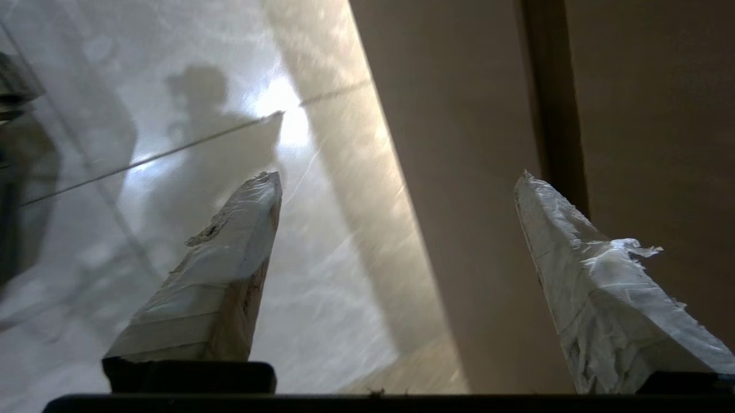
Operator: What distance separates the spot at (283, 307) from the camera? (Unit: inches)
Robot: ~25.6in
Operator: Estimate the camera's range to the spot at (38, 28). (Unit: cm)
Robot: ~47.0cm
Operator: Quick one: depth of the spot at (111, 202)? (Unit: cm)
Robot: ~53.9cm
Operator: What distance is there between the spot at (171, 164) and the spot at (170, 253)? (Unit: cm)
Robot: ~14.0cm
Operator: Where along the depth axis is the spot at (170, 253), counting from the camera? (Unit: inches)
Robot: ~22.8in
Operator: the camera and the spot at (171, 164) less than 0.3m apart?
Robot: No
